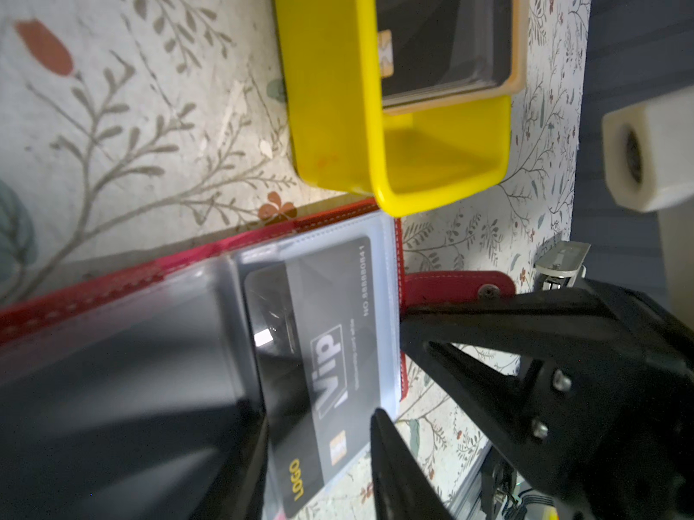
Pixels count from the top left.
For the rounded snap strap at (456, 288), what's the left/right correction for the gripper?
Right: 7.0 cm

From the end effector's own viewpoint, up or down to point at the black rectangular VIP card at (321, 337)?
Up

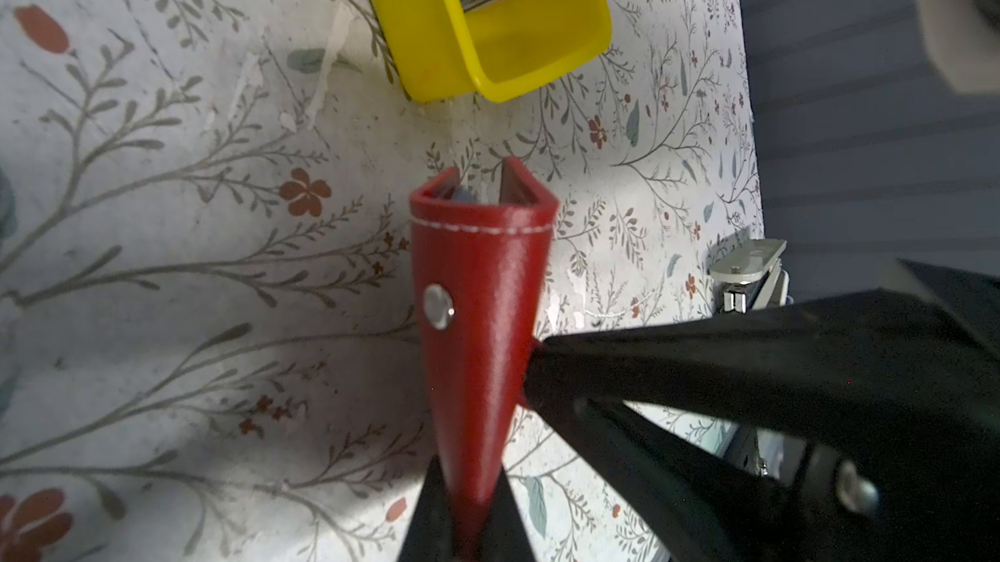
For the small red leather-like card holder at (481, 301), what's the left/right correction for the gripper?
Right: 0.4 cm

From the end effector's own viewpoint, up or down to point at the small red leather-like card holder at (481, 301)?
Up

